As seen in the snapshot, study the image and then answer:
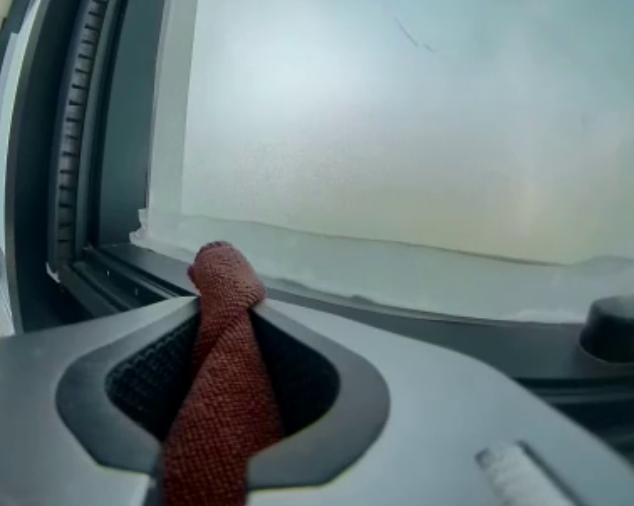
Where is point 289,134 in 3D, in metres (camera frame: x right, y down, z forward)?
(-0.015, -0.076, 0.155)

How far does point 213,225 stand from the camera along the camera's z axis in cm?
18.8

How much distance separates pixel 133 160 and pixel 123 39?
0.117 meters

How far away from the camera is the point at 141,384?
0.210 ft

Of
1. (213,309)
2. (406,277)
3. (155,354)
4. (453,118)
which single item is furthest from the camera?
(406,277)

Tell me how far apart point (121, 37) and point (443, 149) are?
0.266 m

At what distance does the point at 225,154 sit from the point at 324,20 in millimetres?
121

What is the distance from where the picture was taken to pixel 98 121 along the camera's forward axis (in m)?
0.138

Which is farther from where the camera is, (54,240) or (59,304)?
(59,304)

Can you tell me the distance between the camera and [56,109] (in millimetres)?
116

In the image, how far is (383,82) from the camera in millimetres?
131

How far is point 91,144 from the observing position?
5.52 inches

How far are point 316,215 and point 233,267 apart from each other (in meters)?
0.074

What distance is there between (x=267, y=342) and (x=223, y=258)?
0.038 metres

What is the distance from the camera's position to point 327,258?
166 millimetres

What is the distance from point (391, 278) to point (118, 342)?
138 millimetres

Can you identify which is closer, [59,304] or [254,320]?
[254,320]

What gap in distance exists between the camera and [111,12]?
0.347 ft

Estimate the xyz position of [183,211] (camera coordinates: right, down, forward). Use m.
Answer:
(-0.112, -0.031, 0.195)

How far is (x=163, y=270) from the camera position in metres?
0.164

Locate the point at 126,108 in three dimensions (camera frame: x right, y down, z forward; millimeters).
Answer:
(-162, -122, 154)

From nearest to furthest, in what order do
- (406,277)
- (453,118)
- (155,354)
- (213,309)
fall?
(155,354)
(213,309)
(453,118)
(406,277)
